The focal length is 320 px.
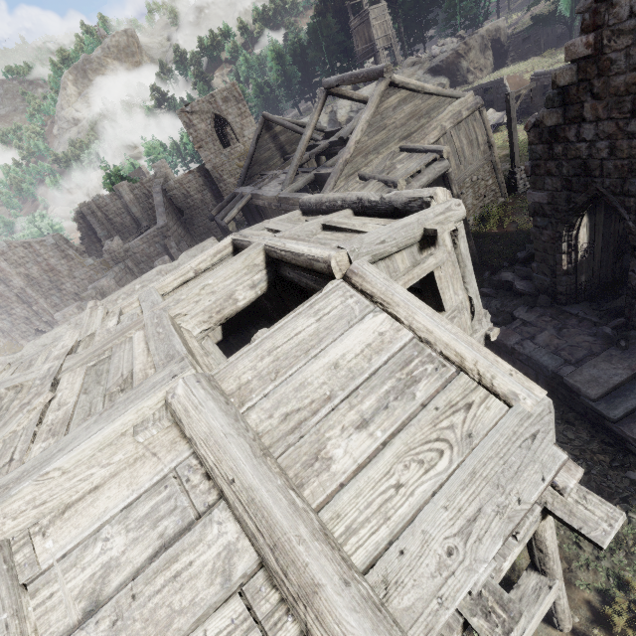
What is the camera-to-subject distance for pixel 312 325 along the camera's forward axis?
377 centimetres

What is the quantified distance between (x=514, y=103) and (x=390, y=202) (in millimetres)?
14893

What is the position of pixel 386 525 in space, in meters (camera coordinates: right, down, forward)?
(0.57, 1.74, 2.67)

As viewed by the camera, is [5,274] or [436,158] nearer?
[436,158]

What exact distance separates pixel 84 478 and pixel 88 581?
2.73 ft

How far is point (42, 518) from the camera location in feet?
9.61

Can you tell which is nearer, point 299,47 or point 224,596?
point 224,596

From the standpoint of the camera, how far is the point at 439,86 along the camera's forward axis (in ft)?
44.0

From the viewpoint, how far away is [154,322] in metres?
5.07

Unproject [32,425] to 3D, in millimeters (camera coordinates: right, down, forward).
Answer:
(-3480, 1313, 3873)

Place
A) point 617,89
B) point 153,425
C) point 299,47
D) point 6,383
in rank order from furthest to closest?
point 299,47 > point 617,89 > point 6,383 > point 153,425

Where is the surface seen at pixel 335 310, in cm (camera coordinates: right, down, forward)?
(21, -9, 385)

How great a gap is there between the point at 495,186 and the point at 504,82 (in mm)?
15851

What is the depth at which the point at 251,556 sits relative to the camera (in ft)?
8.30

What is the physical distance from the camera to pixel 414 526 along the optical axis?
2611 mm

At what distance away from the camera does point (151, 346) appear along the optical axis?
431 cm

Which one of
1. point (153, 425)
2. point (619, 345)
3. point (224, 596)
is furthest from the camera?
point (619, 345)

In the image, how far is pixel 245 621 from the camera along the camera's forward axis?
238 cm

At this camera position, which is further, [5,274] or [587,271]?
[5,274]

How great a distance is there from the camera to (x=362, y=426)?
3.11m

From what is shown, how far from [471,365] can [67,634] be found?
4.15 metres

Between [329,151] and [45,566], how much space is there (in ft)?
77.6

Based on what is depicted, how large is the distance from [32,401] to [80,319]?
508 cm
